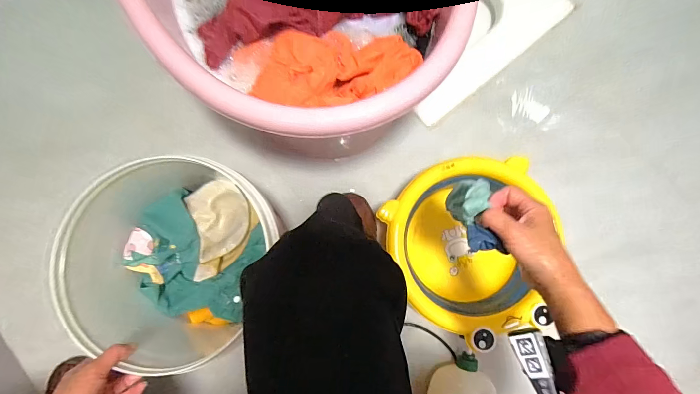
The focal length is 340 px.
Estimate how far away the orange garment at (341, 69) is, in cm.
45.9
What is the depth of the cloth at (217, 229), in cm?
51.4
